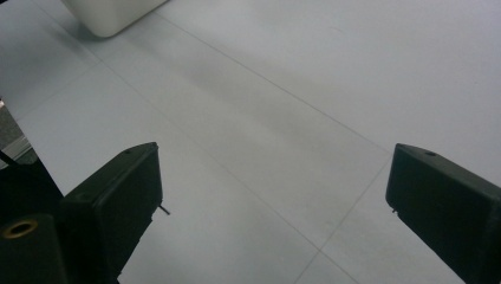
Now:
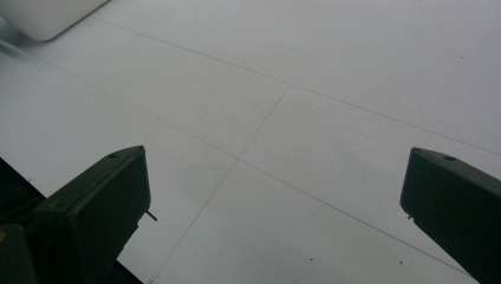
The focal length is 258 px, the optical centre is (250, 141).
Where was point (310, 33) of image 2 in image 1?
[418, 81]
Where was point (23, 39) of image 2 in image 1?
[84, 32]
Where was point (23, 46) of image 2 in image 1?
[83, 40]
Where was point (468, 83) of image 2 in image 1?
out of view
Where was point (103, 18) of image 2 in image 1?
[168, 17]
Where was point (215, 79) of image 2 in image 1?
[294, 126]
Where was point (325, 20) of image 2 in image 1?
[440, 65]
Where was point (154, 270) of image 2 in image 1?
out of view
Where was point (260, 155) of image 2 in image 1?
[345, 249]
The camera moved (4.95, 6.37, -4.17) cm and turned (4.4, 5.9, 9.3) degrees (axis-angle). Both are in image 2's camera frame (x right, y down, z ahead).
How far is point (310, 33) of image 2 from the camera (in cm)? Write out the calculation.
Match in image 1: (418, 81)
Lens distortion: small
With the camera's turn undone = (418, 81) rotated by (-4.4, -5.9, -9.3) degrees = (371, 82)
Shift in x = 371 - 310 = 61 px
Pixels from centre = 371 - 250 = 121 px
Depth = (focal length × move right - pixels from centre × move ahead) / shift = (258 × 4.95 - 121 × (-4.17)) / 61 = (1277.1 - (-504.57)) / 61 = 1781.67 / 61 = 29.2 cm
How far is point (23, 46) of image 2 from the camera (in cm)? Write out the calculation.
Match in image 1: (83, 40)
Lens distortion: small
With the camera's turn undone = (83, 40) rotated by (-4.4, -5.9, -9.3) degrees = (33, 87)
Shift in y = 87 - 46 = 41 px
Pixels from centre = 87 - 141 = -54 px
Depth = (focal length × move down - pixels from centre × move ahead) / shift = (258 × 6.37 - (-54) × (-4.17)) / 41 = (1643.46 - 225.18) / 41 = 1418.28 / 41 = 34.6 cm
